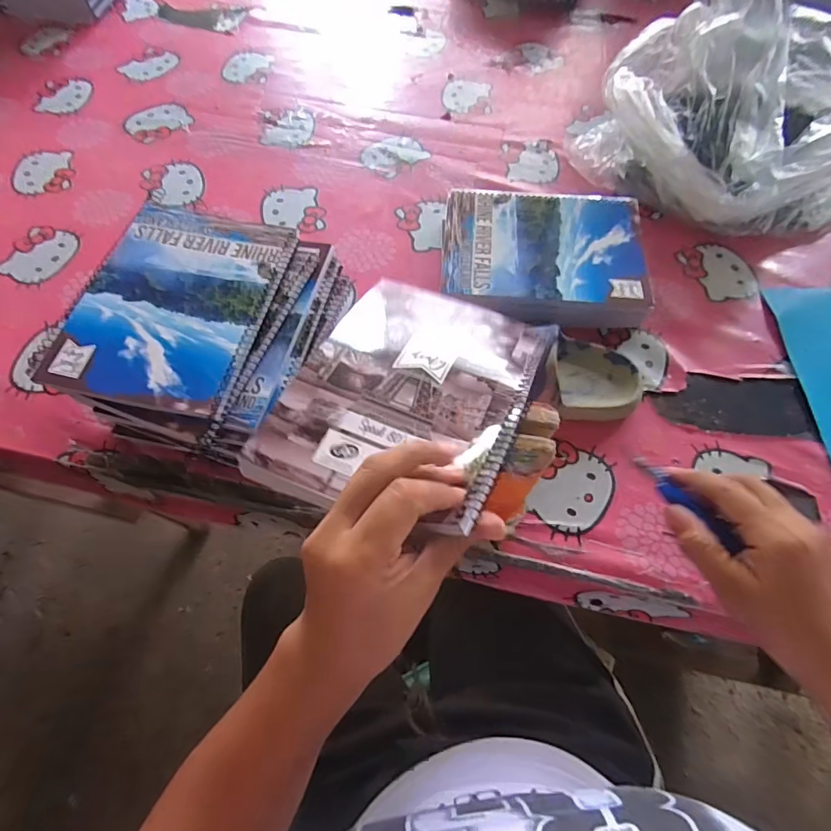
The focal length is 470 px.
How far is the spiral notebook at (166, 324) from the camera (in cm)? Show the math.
Edges: (37, 381), (294, 232)
Physical size ≈ 25.0 cm
Apparent size = √((294 - 37)² + (381 - 232)²) = 297 px
Depth = focal length × physical size / apparent size = 470 × 25.0 / 297 = 39.6 cm
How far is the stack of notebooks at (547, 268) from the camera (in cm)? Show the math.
Edges: (442, 254), (646, 264)
Physical size ≈ 21.3 cm
Apparent size = √((646 - 442)² + (264 - 254)²) = 204 px
Depth = focal length × physical size / apparent size = 470 × 21.3 / 204 = 49.1 cm
